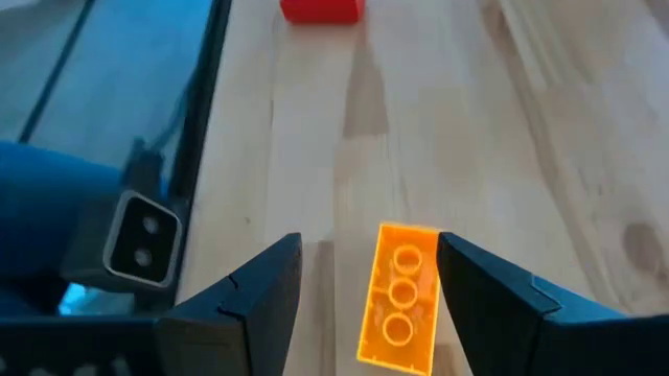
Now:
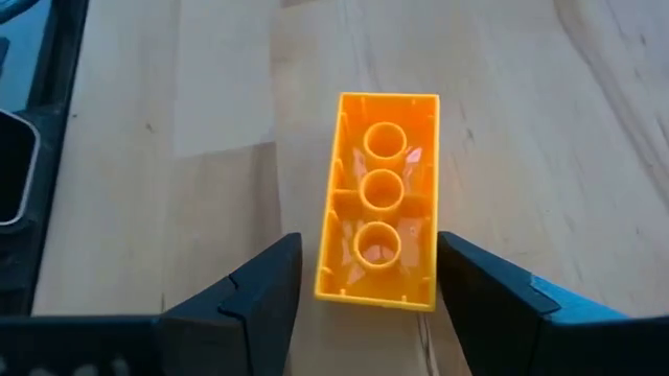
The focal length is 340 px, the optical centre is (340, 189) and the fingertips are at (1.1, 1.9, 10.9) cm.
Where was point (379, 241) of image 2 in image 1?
[399, 327]
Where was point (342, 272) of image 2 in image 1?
[374, 344]
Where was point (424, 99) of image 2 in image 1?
[433, 234]
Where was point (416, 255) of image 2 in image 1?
[421, 339]
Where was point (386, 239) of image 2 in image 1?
[403, 326]
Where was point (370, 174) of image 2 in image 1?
[396, 281]
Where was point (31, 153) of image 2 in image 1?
[174, 235]
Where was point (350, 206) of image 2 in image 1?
[382, 300]
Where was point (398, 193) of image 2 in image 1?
[413, 296]
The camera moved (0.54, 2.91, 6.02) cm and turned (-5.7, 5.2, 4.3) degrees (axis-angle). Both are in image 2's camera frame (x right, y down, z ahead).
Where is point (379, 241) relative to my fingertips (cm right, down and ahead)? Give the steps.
In image 1: (399, 327)
Lens distortion: small
With the camera's turn undone = (399, 327) rotated by (5.7, -5.2, -4.3) degrees = (375, 284)
Shift in y = 284 - 241 = 43 px
Pixels from centre = 284 - 189 = 95 px
Depth = (focal length · move down - pixels from centre · move ahead) / shift = (340 · 2.91 - 95 · 6.02) / 43 = (989.4 - 571.9) / 43 = 417.5 / 43 = 9.7 cm
Right of the camera = (x - centre x) · depth / focal length = (379 - 340) · 9.7 / 340 = 1.1 cm
Down from the camera = (y - centre y) · depth / focal length = (241 - 189) · 9.7 / 340 = 1.5 cm
Offset = (right, down, depth) - fingertips = (1.1, 1.5, 9.7) - (1.1, 1.9, 10.9) = (0.0, -0.4, -1.2) cm
If I closed now, would that point be between the fingertips? yes
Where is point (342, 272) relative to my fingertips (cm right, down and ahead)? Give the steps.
In image 1: (374, 344)
Lens distortion: small
With the camera's turn undone = (374, 344) rotated by (5.7, -5.2, -4.3) degrees = (352, 302)
Shift in y = 302 - 272 = 30 px
Pixels from centre = 302 - 189 = 113 px
Depth = (focal length · move down - pixels from centre · move ahead) / shift = (340 · 2.91 - 113 · 6.02) / 30 = (989.4 - 680.26) / 30 = 309.14 / 30 = 10.3 cm
Right of the camera = (x - centre x) · depth / focal length = (342 - 340) · 10.3 / 340 = 0.1 cm
Down from the camera = (y - centre y) · depth / focal length = (272 - 189) · 10.3 / 340 = 2.5 cm
Offset = (right, down, depth) - fingertips = (0.1, 2.5, 10.3) - (1.1, 1.9, 10.9) = (-1.0, 0.6, -0.6) cm
If I closed now, would that point be between the fingertips? yes
